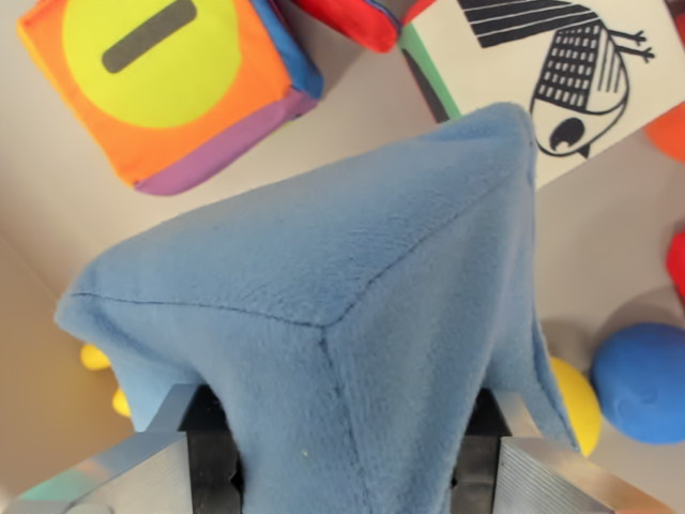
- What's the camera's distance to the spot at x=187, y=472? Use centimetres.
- The spot at x=187, y=472 sits about 8.9 centimetres away.
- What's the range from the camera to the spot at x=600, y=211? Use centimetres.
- 28.6 centimetres from the camera.
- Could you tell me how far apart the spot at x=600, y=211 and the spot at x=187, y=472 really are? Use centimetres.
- The distance is about 26.0 centimetres.
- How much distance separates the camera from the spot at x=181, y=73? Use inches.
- 7.8 inches or so.
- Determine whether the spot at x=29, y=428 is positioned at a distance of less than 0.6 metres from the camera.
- Yes.
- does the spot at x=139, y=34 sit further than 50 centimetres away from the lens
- No.
